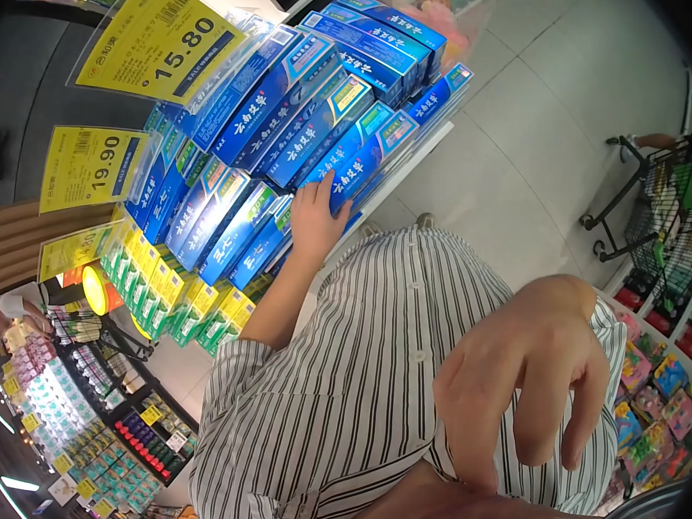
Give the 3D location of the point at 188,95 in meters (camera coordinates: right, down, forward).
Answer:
(-0.225, -0.245, 0.293)

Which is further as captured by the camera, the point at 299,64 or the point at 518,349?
the point at 299,64

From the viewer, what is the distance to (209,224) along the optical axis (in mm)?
417

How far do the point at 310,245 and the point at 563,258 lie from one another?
4.916ft

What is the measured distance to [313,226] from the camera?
16.26 inches

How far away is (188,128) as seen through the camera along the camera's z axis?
325 millimetres

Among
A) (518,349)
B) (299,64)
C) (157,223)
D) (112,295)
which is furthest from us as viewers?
(112,295)

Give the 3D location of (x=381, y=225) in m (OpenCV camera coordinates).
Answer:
(0.183, -0.176, 1.387)

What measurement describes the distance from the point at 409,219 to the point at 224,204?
1.073 metres

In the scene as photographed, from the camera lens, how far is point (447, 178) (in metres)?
1.210

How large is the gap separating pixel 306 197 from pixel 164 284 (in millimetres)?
328

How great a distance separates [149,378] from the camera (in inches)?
80.77

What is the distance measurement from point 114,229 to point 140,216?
95 mm

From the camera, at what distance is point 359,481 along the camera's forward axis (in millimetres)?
131

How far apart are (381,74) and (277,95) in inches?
6.91

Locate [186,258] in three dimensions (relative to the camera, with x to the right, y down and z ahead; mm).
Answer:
(-297, -4, 442)

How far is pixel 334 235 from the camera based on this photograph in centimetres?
42.4

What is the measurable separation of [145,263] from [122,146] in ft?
0.806

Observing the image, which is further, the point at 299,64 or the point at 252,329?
the point at 252,329

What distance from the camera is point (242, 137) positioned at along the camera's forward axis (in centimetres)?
31.3

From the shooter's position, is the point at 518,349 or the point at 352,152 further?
the point at 352,152

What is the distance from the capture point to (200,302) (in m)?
0.496

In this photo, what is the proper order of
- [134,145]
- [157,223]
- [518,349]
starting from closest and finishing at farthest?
1. [518,349]
2. [134,145]
3. [157,223]
